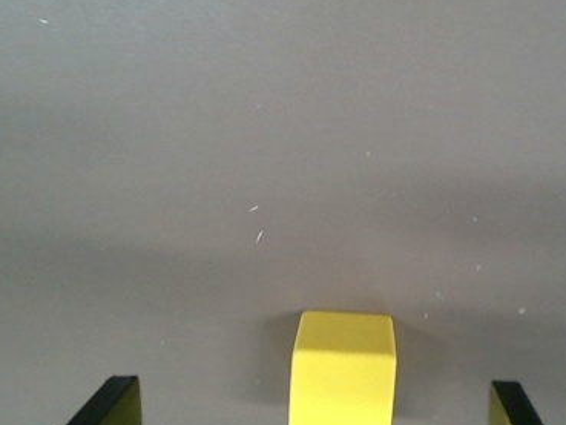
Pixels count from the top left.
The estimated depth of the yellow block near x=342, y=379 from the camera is 283 mm.
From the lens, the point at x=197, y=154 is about 317 mm away.
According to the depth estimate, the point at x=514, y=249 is 307 mm from the camera.
